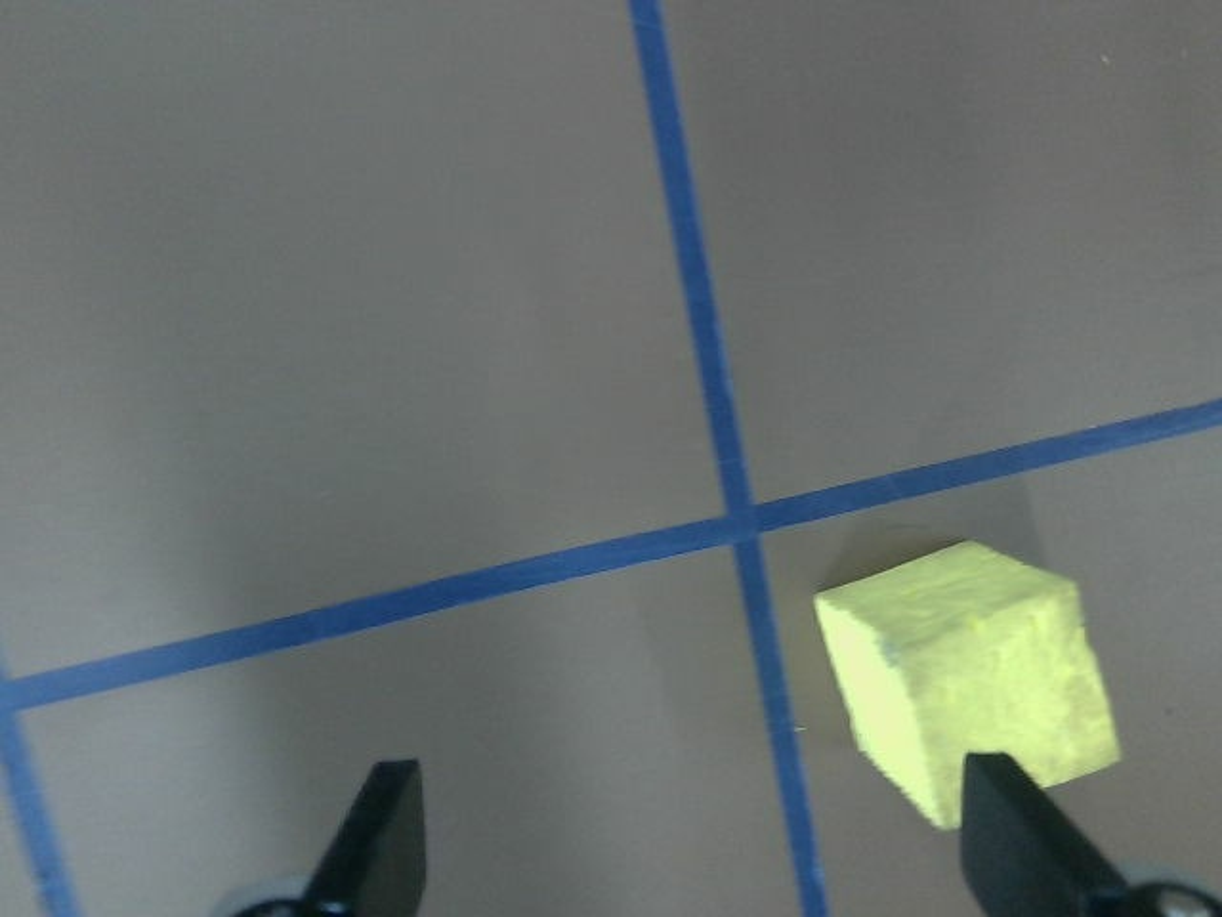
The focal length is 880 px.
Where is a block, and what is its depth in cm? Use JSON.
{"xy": [961, 654], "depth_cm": 25.2}
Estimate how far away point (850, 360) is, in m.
0.300
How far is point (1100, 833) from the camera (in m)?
0.334
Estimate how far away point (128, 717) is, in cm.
27.5
